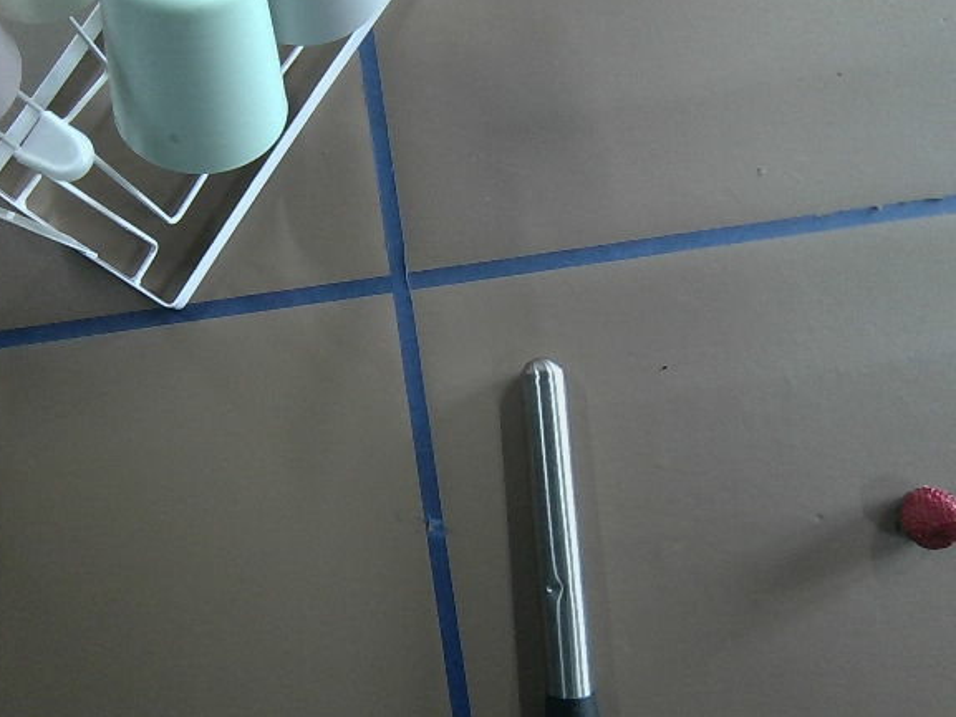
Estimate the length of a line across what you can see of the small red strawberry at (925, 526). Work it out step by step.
Physical span: about 3.2 cm
Endpoints: (925, 486), (925, 548)
Span in pixels = 548 - 486 = 62 px
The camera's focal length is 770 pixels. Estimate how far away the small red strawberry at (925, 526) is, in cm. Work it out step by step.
Distance from the camera = focal length * physical span / span in pixels = 770 * 3.2 / 62 = 39.7 cm
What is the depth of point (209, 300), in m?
0.42
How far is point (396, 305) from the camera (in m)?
0.42
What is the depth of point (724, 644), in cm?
41.0
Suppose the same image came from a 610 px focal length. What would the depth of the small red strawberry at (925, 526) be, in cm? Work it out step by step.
Distance from the camera = focal length * physical span / span in pixels = 610 * 3.2 / 62 = 31.5 cm
